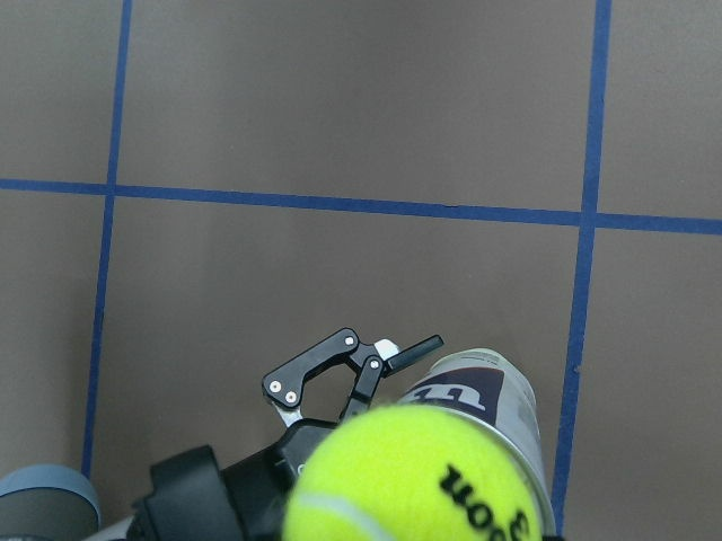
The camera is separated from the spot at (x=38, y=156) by 49 centimetres.
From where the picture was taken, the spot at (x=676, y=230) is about 34 centimetres away.
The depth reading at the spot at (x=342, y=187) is 41 centimetres.
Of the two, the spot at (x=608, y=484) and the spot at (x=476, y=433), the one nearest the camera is the spot at (x=476, y=433).
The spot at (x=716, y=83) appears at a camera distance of 34 centimetres.
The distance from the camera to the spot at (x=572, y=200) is 36 centimetres.
